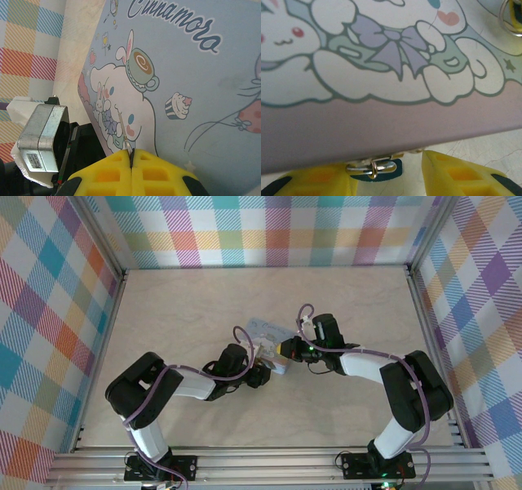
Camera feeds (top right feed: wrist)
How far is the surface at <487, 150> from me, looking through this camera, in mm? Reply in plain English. The surface at <487, 150> lies at roughly 140 mm from the camera.
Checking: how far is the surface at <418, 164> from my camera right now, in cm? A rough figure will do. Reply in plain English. In this image, the depth of the surface at <418, 164> is roughly 11 cm.
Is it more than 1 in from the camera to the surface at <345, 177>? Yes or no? yes
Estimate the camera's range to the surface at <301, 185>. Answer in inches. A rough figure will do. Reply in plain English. Along the camera's viewing axis, the surface at <301, 185> is 2 in out.
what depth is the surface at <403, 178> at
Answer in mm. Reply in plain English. In camera coordinates, the surface at <403, 178> has a depth of 104 mm.
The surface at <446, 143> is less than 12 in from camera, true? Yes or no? yes
